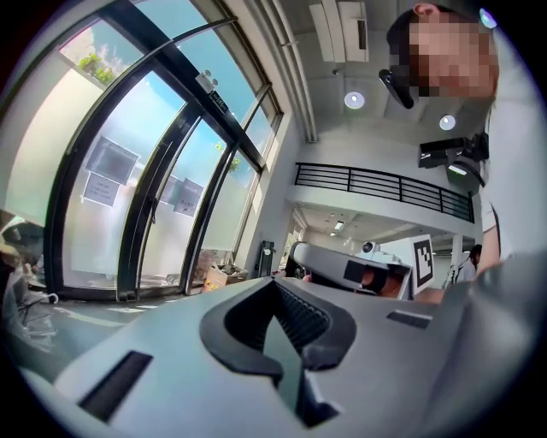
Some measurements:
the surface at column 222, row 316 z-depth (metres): 0.053
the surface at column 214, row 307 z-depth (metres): 0.060
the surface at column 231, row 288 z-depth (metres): 0.086
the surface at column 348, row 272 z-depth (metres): 0.111
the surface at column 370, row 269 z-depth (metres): 0.110
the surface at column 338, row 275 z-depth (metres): 0.113
